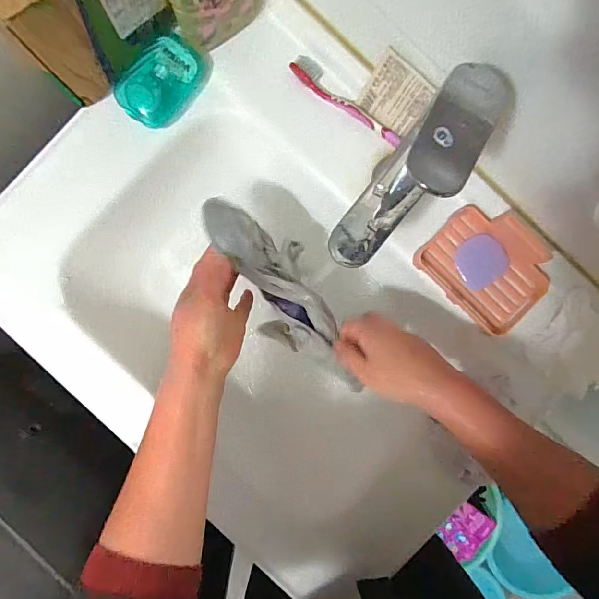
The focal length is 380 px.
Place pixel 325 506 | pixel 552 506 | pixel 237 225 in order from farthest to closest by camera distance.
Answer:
pixel 325 506 → pixel 237 225 → pixel 552 506

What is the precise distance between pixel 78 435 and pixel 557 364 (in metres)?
0.651

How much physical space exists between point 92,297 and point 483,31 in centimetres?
46.6

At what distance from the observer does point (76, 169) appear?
1.324 ft

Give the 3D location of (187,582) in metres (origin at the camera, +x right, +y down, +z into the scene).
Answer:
(-0.093, 0.235, 0.308)

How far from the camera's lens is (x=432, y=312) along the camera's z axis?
1.526 ft

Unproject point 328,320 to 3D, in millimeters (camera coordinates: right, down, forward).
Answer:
(31, 24, 426)

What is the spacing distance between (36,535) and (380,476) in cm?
46.0

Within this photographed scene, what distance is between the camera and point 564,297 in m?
0.411

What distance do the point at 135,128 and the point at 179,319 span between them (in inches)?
8.50

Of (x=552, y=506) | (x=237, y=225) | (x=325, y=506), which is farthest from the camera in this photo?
(x=325, y=506)

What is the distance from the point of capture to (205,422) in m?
0.336

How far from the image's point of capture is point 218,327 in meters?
0.366

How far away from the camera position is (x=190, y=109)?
0.421 m

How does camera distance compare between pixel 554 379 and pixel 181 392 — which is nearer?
pixel 181 392

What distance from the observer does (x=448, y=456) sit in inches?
16.88

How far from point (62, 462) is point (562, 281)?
2.264ft

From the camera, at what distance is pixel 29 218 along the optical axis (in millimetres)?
402

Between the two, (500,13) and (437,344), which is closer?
(500,13)

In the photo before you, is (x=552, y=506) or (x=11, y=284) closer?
(x=552, y=506)

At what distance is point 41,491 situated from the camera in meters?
0.510

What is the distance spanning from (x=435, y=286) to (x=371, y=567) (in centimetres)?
31.3

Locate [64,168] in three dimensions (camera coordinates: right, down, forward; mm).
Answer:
(-251, -139, 402)
